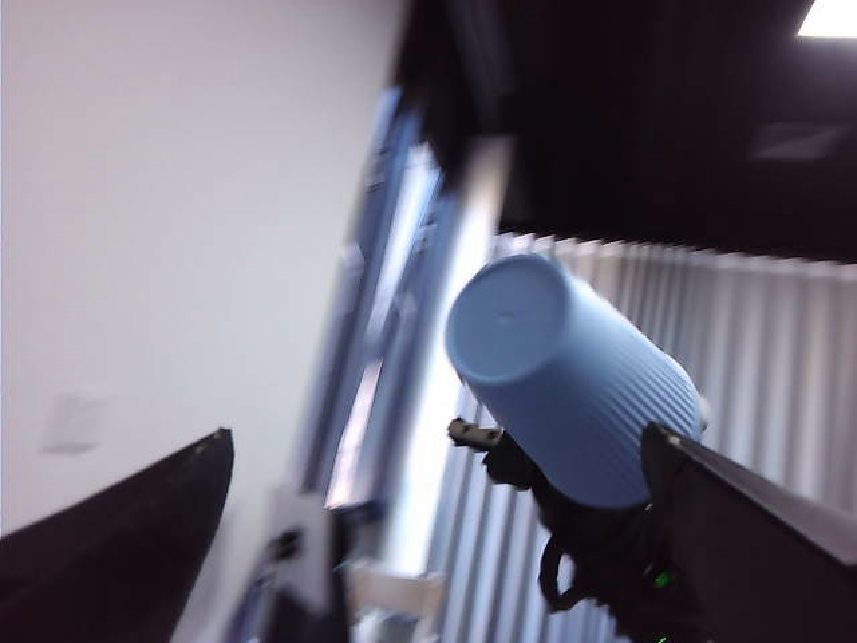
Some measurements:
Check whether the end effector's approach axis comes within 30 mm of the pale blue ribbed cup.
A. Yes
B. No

B. No

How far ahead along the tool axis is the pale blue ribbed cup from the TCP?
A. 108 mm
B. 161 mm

A. 108 mm

